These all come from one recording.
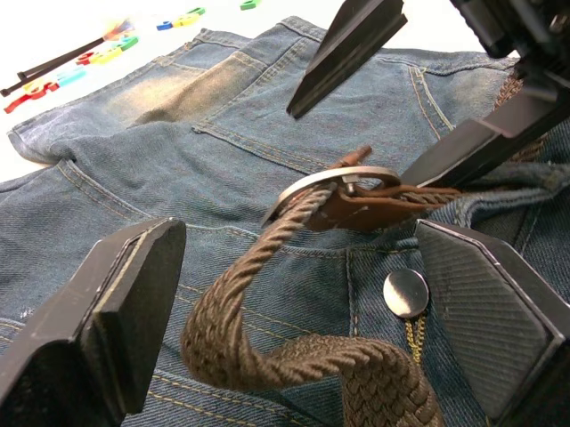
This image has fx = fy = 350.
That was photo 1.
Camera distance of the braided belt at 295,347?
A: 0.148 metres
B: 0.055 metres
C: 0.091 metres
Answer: C: 0.091 metres
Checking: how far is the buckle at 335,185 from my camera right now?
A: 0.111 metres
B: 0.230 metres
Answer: A: 0.111 metres
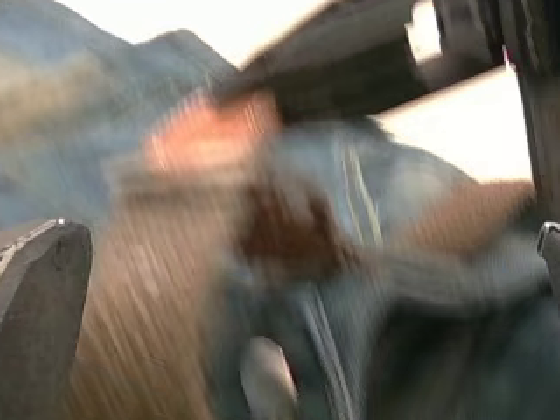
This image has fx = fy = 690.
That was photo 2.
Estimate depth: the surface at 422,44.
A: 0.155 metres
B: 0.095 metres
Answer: A: 0.155 metres
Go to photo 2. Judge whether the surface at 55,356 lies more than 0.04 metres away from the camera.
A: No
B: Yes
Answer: B: Yes
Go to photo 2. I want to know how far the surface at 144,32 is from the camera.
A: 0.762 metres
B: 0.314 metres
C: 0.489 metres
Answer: C: 0.489 metres
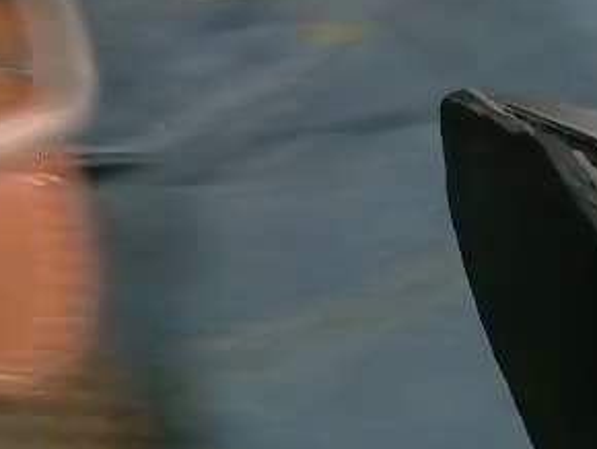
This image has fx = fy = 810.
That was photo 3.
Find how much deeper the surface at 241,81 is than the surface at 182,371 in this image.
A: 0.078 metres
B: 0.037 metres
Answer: B: 0.037 metres
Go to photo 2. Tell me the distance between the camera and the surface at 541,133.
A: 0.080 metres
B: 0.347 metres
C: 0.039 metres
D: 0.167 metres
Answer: D: 0.167 metres
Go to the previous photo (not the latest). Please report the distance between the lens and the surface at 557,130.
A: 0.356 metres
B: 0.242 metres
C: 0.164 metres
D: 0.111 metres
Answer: C: 0.164 metres
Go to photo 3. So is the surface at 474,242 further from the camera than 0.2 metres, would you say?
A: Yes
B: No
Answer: B: No
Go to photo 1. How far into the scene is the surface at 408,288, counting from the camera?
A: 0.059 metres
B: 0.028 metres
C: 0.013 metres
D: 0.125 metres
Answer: D: 0.125 metres
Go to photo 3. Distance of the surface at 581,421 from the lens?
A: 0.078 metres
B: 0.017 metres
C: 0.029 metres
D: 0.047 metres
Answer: A: 0.078 metres
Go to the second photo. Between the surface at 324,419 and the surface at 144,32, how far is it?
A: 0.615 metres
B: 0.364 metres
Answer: B: 0.364 metres
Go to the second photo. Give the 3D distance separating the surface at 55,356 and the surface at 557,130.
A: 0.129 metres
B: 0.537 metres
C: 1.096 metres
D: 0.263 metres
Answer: A: 0.129 metres
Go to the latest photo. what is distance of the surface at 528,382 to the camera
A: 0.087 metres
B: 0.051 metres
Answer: A: 0.087 metres
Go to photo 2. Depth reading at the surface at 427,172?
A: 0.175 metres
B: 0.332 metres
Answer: B: 0.332 metres
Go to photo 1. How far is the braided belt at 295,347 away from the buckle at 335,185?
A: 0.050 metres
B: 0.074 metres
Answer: A: 0.050 metres
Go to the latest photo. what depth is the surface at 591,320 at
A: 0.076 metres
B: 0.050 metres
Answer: A: 0.076 metres
